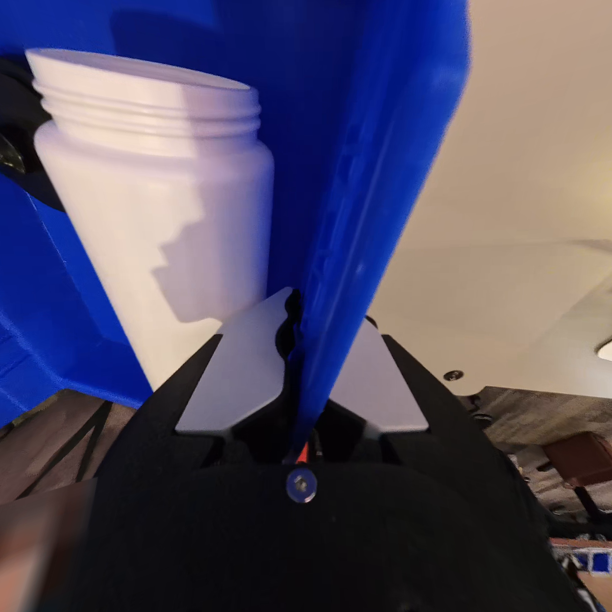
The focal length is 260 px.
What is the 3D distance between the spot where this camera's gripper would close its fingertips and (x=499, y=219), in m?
0.263

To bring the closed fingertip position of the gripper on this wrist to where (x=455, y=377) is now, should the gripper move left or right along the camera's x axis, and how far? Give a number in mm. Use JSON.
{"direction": "right", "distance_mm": 281}

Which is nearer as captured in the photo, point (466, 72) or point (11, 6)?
point (466, 72)

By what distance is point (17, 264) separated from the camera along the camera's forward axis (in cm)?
15.6

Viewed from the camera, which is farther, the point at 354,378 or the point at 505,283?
the point at 505,283

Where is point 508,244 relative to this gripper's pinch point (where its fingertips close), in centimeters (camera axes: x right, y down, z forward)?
(23.6, -6.5, 15.1)

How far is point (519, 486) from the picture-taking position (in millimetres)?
1810

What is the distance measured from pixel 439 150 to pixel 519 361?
1.329ft

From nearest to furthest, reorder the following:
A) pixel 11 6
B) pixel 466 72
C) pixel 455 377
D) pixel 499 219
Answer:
1. pixel 466 72
2. pixel 11 6
3. pixel 499 219
4. pixel 455 377

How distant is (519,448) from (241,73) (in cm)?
339.0

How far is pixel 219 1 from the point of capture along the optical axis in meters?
0.087

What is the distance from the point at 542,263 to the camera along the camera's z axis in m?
0.313

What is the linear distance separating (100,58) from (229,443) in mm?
115

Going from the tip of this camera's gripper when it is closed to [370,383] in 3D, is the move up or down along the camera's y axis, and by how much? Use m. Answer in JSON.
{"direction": "down", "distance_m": 0.029}

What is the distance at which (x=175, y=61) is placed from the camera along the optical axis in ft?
0.321

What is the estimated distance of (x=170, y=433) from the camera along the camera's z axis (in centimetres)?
6.4

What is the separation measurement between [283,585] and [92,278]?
21.9 cm

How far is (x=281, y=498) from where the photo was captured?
0.159 feet

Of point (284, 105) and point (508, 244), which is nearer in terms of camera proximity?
point (284, 105)

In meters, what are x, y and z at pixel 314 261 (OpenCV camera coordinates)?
(0.003, -0.017, 0.100)

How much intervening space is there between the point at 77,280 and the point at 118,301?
0.133 meters

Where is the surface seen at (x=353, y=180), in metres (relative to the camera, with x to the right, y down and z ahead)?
(0.010, -0.026, 0.053)

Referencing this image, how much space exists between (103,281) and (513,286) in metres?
0.421

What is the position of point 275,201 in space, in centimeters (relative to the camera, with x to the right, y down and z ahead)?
(-1.5, -5.2, 12.8)

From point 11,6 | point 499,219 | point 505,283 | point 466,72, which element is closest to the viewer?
point 466,72

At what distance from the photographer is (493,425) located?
2.088 meters

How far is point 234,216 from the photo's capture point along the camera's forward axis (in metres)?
0.083
